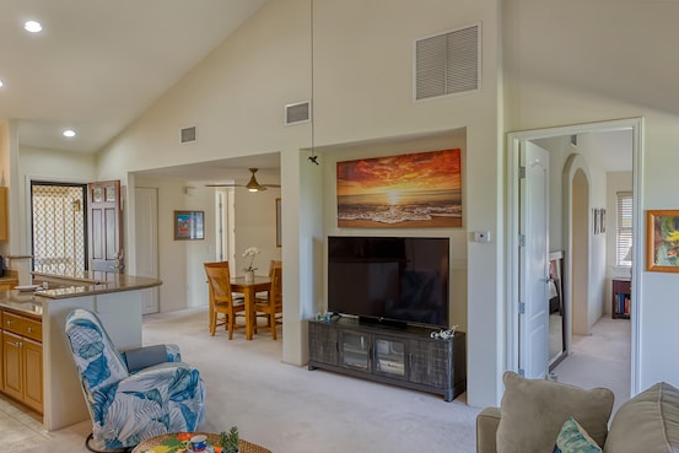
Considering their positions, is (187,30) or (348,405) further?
(187,30)

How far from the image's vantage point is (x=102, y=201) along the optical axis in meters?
7.66

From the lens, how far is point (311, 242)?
5.39 metres

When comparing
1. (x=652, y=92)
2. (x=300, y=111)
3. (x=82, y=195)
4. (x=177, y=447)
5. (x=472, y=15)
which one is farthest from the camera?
(x=82, y=195)

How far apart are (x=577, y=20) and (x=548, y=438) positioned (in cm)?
317

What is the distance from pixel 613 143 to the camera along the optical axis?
6.92 metres

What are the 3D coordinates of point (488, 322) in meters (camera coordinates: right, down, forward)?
(1.26, 0.81, 4.05)

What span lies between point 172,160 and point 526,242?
4745 millimetres

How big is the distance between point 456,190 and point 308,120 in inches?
67.6

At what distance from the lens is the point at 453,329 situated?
4.37 meters

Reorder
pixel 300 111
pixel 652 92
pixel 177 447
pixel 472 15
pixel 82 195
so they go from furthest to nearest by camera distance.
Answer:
pixel 82 195, pixel 300 111, pixel 472 15, pixel 652 92, pixel 177 447

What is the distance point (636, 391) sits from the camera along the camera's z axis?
11.3 feet

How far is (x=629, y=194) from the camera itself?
7.84 metres

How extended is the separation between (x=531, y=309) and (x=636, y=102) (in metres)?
1.89

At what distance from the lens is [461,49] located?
413 cm

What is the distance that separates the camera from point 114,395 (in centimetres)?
323

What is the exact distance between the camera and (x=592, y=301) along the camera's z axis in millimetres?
7027

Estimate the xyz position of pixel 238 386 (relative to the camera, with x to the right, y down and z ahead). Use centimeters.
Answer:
(-98, 155, 468)

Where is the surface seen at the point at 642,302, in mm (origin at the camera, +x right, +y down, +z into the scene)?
(2180, 548, 3431)

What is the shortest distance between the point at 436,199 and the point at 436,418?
78.0 inches

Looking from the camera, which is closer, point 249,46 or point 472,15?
point 472,15

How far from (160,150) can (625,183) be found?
7276 millimetres

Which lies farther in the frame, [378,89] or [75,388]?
[378,89]
